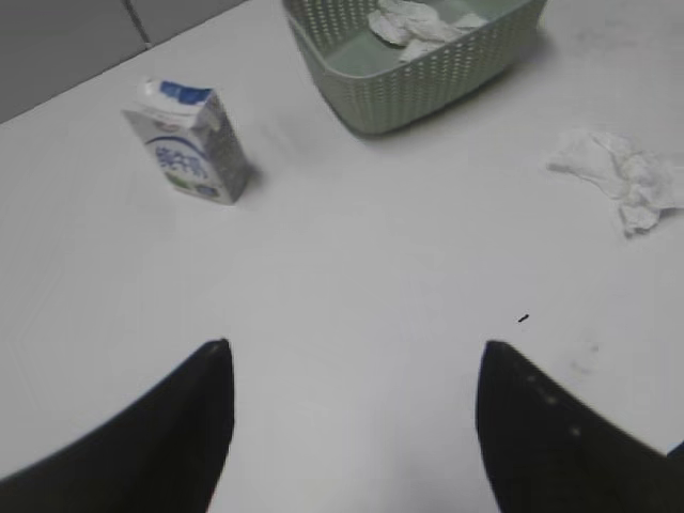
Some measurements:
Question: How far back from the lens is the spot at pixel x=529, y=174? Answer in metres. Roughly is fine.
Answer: 0.43

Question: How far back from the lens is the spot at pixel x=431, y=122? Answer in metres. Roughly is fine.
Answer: 0.47

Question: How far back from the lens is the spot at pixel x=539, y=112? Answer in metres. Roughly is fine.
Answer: 0.46

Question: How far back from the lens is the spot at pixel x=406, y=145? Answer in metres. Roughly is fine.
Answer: 0.46

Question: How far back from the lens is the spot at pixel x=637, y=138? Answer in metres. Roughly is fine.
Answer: 0.43

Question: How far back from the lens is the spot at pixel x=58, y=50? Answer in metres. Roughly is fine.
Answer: 0.51

